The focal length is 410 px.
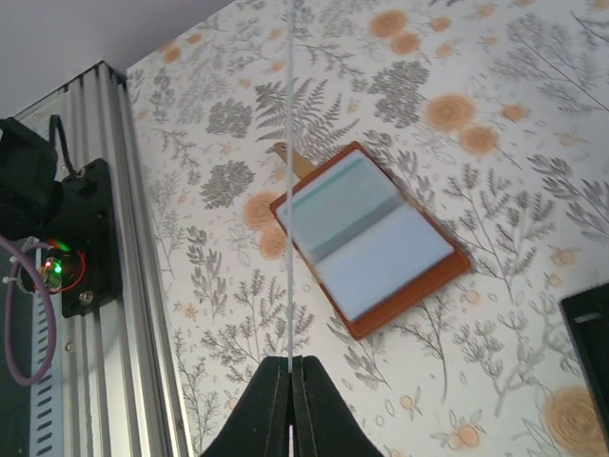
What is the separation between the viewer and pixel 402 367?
298mm

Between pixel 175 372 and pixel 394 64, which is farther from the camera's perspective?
pixel 394 64

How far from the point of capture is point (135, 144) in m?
0.517

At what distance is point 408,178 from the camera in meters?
0.362

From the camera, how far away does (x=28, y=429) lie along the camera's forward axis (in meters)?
0.376

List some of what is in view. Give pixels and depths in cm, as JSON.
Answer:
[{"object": "card", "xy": [359, 214], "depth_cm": 34.6}]

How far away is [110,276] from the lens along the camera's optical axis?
41.6 cm

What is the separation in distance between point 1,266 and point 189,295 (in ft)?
0.952

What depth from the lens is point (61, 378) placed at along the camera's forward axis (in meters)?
0.387

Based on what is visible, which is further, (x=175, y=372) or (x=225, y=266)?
(x=225, y=266)

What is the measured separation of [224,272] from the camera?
1.258 ft

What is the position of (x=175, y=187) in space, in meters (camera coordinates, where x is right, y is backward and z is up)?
(-0.146, -0.455, 0.047)

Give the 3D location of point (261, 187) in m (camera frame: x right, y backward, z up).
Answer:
(-0.044, -0.413, 0.042)

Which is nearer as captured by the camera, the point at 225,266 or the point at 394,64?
the point at 225,266

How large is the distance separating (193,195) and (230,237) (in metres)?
0.077

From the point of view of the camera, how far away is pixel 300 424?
0.068 meters

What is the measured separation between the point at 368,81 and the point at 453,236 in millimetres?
195

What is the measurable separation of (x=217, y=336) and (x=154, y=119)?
310mm
